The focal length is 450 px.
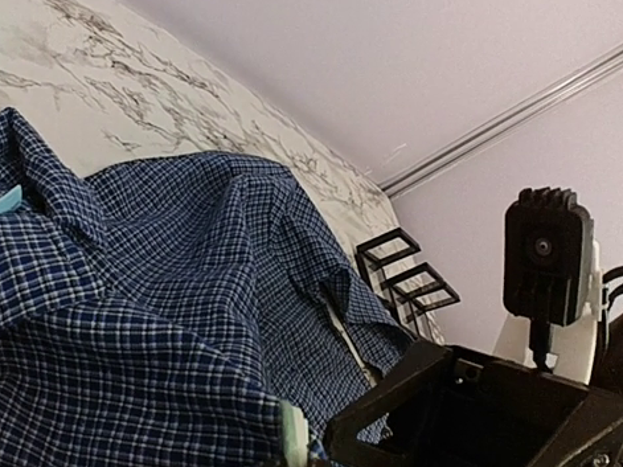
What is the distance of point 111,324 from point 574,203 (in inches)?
7.02

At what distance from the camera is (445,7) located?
588 mm

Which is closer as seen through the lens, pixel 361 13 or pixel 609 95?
pixel 361 13

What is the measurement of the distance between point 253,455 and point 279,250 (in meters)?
0.295

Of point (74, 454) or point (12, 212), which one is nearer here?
point (74, 454)

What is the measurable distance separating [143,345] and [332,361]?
28.9 cm

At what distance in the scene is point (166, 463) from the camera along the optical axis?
133mm

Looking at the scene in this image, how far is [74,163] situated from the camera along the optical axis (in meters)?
0.266

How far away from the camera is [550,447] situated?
0.118 meters

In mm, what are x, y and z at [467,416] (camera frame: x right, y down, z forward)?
(72, 83, 184)

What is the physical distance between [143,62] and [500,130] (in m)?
0.736

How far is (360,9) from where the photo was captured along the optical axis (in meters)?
0.559

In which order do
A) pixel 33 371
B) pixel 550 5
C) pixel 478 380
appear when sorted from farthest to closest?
1. pixel 550 5
2. pixel 478 380
3. pixel 33 371

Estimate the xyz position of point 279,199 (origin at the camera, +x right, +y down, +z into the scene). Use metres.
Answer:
(-0.030, -0.032, 0.419)

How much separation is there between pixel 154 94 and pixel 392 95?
1.500 ft

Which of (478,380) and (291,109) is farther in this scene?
(291,109)

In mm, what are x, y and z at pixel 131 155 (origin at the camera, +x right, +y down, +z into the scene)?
(-137, -60, 320)

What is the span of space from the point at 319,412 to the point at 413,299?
15.36 inches

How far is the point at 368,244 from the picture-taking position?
0.603 m

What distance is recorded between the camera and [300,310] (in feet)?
1.344

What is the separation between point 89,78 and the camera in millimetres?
316

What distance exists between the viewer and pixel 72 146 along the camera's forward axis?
27.0 cm

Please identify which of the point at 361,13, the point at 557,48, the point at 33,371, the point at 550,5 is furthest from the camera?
the point at 557,48
